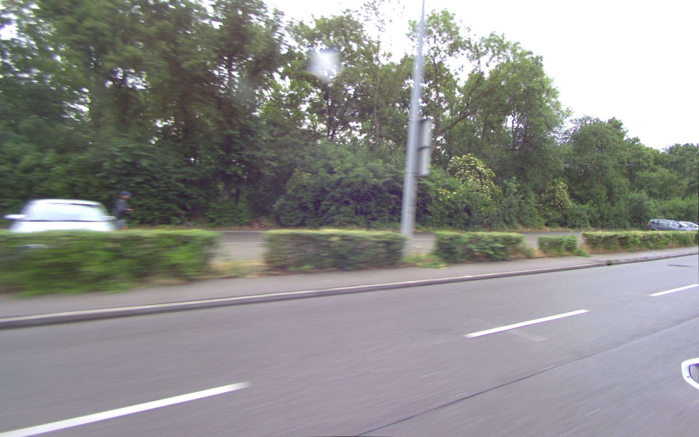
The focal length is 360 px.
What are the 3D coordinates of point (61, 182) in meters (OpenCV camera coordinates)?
(-15.44, -1.99, 19.04)

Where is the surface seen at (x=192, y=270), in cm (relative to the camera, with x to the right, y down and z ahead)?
(-320, 94, 717)

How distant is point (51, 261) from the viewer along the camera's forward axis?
6.14 meters

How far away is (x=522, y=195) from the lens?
1484 inches

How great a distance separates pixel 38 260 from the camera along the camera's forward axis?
5.98 m

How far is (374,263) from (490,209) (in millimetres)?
25295

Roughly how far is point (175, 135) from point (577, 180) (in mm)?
48554

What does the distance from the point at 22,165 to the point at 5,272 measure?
1673cm

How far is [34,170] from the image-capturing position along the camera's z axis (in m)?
18.3

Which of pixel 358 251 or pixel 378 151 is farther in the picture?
pixel 378 151

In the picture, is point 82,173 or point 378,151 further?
point 378,151

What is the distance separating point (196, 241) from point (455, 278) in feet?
20.4

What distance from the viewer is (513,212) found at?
1478 inches

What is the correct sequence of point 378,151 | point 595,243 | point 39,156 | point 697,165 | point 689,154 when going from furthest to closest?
point 689,154 > point 697,165 > point 378,151 > point 39,156 > point 595,243

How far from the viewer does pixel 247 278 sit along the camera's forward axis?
749 cm

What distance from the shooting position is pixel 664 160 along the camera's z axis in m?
62.0

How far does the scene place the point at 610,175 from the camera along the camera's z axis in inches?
2034

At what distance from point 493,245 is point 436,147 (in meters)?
38.8

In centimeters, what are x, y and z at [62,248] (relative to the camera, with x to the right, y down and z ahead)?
(-495, 46, 612)

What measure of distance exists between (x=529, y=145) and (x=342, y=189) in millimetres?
25437

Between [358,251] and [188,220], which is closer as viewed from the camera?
[358,251]

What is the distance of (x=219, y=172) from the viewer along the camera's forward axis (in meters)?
24.2

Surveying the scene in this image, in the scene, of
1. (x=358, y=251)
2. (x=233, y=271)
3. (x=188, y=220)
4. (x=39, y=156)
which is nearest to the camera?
(x=233, y=271)
